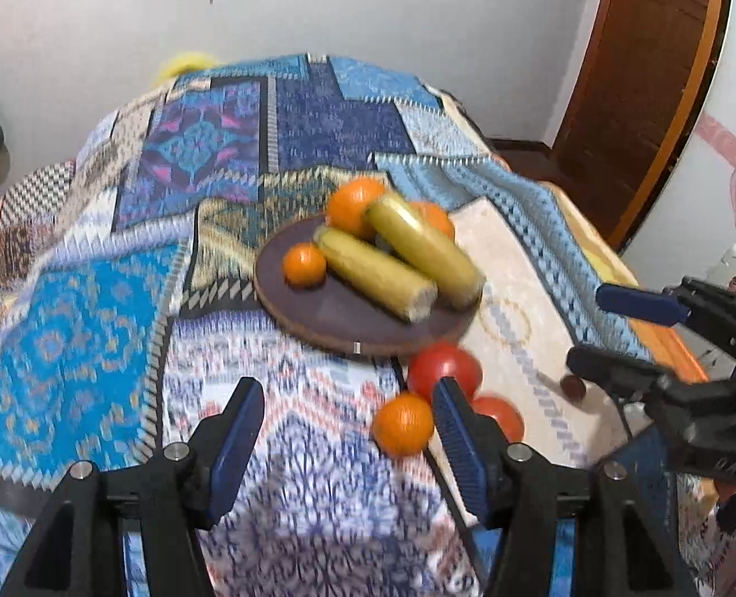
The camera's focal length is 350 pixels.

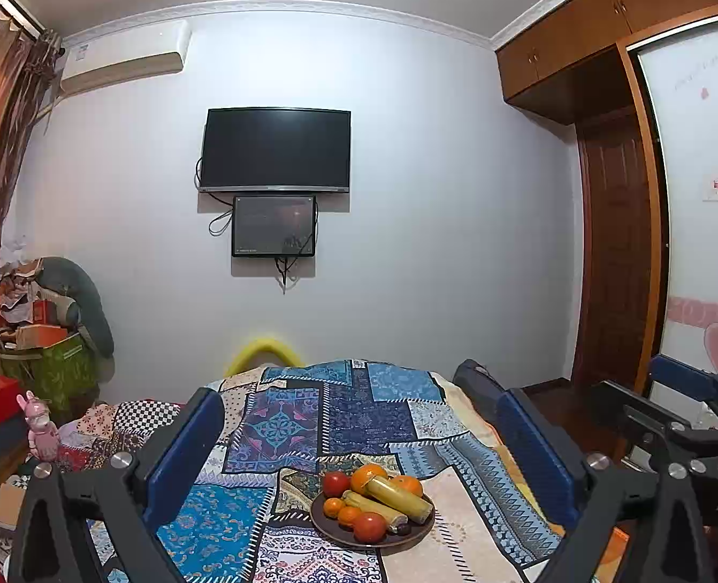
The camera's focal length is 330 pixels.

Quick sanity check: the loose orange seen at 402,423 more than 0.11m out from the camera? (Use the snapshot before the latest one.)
yep
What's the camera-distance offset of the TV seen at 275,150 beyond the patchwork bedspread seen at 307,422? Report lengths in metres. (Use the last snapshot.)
0.732
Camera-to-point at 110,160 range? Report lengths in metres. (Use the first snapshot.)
0.410
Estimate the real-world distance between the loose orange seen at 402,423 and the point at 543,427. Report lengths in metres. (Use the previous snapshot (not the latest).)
0.114
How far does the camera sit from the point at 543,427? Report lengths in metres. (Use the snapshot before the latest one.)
0.216
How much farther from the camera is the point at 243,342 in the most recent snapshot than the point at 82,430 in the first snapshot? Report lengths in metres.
1.404
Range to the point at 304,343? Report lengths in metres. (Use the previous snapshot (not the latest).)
0.243
